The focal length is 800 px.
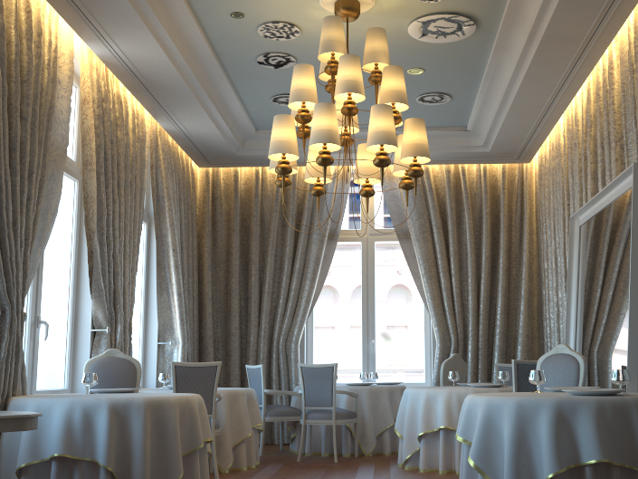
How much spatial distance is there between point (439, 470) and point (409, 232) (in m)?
4.69

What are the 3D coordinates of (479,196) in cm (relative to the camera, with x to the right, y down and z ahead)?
(241, -64, 1195)

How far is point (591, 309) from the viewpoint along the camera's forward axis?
24.8ft

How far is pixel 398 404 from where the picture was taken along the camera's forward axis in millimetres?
10051

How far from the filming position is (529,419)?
5051 mm

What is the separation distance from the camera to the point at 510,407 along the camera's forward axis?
5.13 meters

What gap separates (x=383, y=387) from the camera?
9978mm

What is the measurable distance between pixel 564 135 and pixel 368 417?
426 centimetres

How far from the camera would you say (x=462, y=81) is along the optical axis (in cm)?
921

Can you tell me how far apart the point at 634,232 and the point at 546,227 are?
4.84m

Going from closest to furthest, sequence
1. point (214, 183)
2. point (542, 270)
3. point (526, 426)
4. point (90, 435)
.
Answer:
1. point (526, 426)
2. point (90, 435)
3. point (542, 270)
4. point (214, 183)

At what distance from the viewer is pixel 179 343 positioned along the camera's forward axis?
10.5 metres

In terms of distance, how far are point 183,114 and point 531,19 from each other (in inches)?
171

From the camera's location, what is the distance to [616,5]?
670cm

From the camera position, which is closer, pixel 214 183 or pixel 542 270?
pixel 542 270

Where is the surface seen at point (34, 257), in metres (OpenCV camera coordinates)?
(-2.33, 0.15, 6.75)

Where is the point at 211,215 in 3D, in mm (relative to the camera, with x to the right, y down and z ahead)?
(-1600, -350, 12077)

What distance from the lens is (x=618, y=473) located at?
4.84 metres

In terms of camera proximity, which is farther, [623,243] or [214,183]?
[214,183]

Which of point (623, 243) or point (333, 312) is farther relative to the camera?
point (333, 312)

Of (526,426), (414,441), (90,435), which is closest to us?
(526,426)

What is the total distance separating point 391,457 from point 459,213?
4047mm

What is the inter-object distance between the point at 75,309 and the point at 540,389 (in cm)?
470
